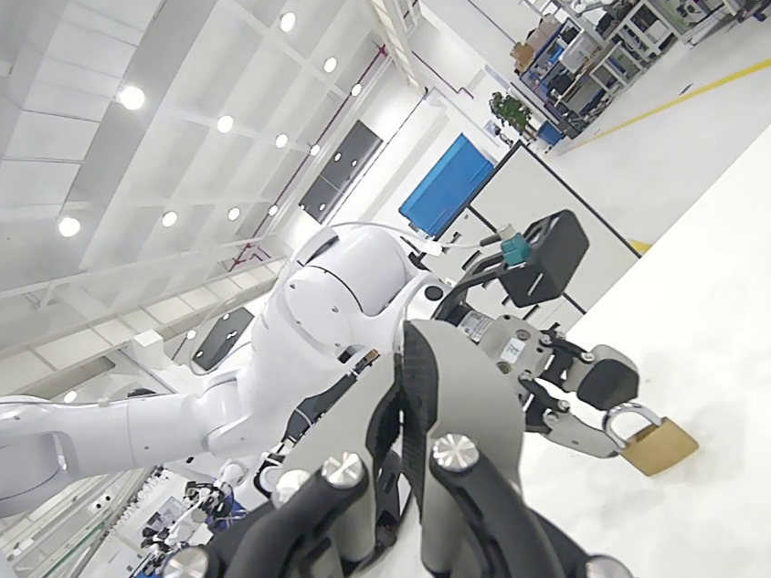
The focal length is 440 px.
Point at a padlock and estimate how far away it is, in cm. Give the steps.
Pixel: (652, 450)
Edge pixels: (628, 460), (661, 418)
Apparent size = sqrt((661 - 628)^2 + (460 - 418)^2) = 53 px
Real size ≈ 3.9 cm
Distance from the camera = focal length * real size / apparent size = 440 * 3.9 / 53 = 32.4 cm
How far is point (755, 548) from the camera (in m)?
0.223
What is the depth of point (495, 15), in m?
4.723
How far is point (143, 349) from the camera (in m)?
5.324
